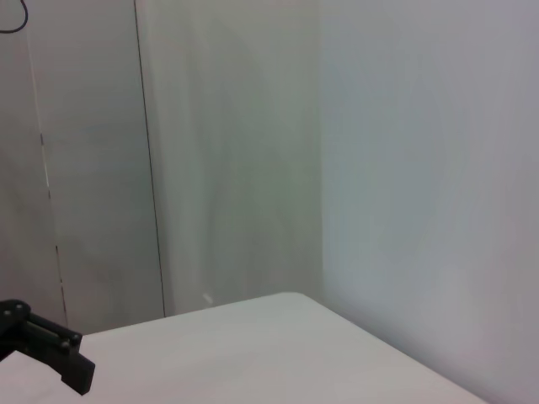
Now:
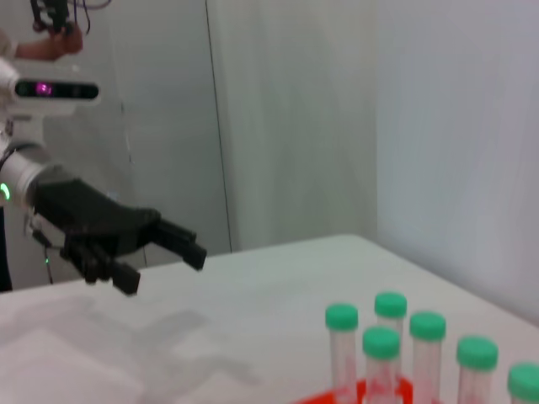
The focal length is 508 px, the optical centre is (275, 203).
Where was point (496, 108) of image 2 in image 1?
[465, 162]
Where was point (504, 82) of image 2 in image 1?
[474, 132]
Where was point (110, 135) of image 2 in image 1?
[26, 170]
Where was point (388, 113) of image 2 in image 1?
[338, 159]
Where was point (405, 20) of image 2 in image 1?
[358, 58]
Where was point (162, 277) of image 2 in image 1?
hidden
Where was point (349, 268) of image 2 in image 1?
[294, 337]
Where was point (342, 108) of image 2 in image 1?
[286, 150]
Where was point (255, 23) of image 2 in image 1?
[193, 55]
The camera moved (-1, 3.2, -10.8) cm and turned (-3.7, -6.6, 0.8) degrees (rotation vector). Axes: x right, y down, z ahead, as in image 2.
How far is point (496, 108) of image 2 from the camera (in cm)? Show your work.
Same point in image 1: (465, 162)
Lens distortion: small
With the camera's turn undone = (465, 162) rotated by (3.7, 6.6, -0.8) degrees = (536, 122)
Disparity in x = 536 - 496 = 40 px
Pixels from centre = 536 - 275 = 261 px
Depth = (focal length * move right - pixels from centre * move ahead) / disparity = (508 * (-1) - 261 * (-10.8)) / 40 = (-508 - (-2818.8)) / 40 = 2310.8 / 40 = 57.8 cm
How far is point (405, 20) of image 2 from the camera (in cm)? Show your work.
Same point in image 1: (358, 58)
Lens distortion: small
With the camera's turn undone = (358, 58) rotated by (3.7, 6.6, -0.8) degrees = (420, 16)
Disparity in x = 420 - 405 = 15 px
Pixels from centre = 420 - 275 = 145 px
Depth = (focal length * move right - pixels from centre * move ahead) / disparity = (508 * (-1) - 145 * (-10.8)) / 15 = (-508 - (-1566)) / 15 = 1058 / 15 = 70.5 cm
